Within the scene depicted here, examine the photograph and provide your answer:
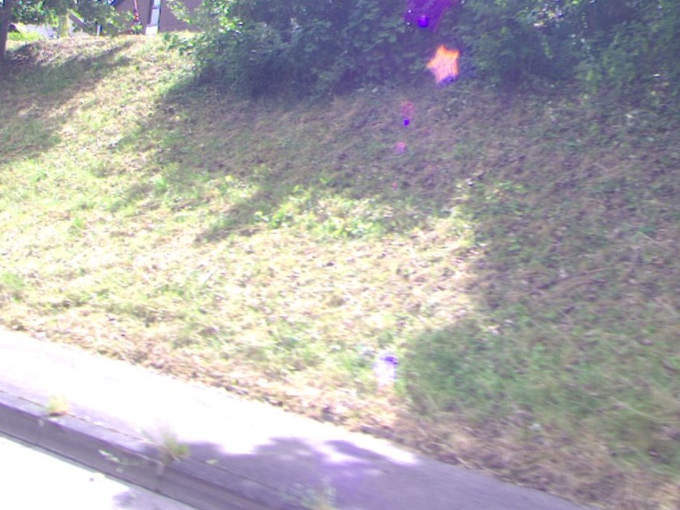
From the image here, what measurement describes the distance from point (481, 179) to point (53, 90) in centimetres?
1114

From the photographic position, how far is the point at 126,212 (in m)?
10.5

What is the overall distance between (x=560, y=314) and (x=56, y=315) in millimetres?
4663

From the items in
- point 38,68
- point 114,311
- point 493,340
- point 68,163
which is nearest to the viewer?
point 493,340

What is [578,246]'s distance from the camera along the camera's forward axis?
778cm

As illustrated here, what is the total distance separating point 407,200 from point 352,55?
492 centimetres

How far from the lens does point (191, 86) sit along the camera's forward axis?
15.5 metres

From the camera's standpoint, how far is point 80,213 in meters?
10.7

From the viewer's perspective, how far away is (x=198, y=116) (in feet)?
46.7

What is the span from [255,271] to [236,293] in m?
0.46

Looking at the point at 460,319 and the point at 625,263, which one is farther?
the point at 625,263

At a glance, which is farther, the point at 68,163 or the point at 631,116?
the point at 68,163

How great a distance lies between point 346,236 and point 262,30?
5.52 metres

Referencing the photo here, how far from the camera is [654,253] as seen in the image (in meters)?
7.37

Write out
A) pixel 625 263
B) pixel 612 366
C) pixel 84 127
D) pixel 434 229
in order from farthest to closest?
pixel 84 127, pixel 434 229, pixel 625 263, pixel 612 366

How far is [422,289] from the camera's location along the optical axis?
7.49 metres

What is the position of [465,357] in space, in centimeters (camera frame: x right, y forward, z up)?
(97, 625, -75)

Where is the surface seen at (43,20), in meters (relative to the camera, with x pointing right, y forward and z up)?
(-7.24, 20.44, 5.54)

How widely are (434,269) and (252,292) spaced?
1744 millimetres

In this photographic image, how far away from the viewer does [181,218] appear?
33.1 feet

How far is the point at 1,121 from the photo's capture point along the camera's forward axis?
53.6ft

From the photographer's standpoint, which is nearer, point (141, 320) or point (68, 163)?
point (141, 320)

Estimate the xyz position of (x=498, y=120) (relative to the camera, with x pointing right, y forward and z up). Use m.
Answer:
(2.22, 11.29, 1.81)
